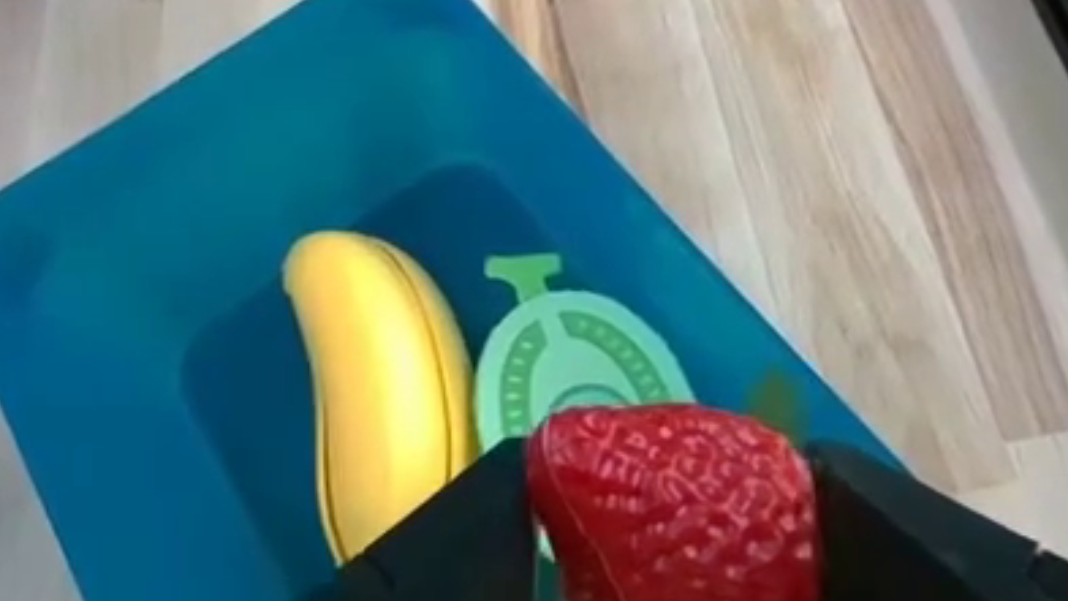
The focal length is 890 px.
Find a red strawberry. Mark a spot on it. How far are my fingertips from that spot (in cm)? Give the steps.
Where the fingertips would meet: pixel (696, 478), depth ≈ 10.9 cm
Red strawberry: pixel (672, 539), depth ≈ 9.2 cm
Ahead = object depth − fingertip depth = 9.2 − 10.9 = -1.7 cm
Right of the fingertips ≈ -0.4 cm
Down from the fingertips ≈ 0.4 cm
Straight-line distance = √(ahead² + right² + down²) = √((-1.7)² + (-0.4)² + 0.4²) = 1.8 cm
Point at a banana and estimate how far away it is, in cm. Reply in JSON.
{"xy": [379, 428], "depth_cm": 19.9}
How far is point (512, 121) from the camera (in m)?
0.22
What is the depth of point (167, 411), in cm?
23.1
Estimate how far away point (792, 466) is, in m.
0.10
